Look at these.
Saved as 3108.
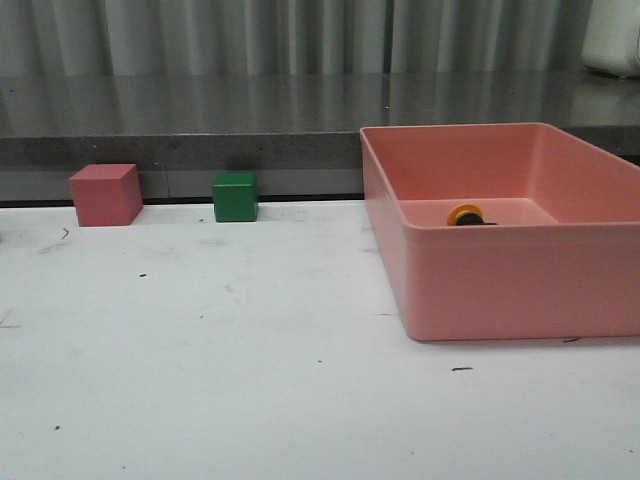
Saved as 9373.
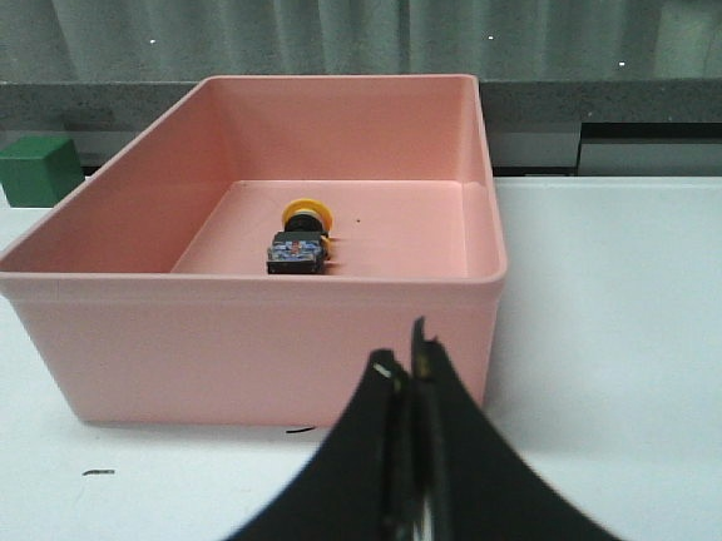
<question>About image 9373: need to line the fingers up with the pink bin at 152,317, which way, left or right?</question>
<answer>Left.</answer>
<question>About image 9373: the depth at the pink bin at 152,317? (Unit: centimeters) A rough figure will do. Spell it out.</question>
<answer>Twenty-nine centimetres.</answer>
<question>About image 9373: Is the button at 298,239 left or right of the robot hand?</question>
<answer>Left.</answer>
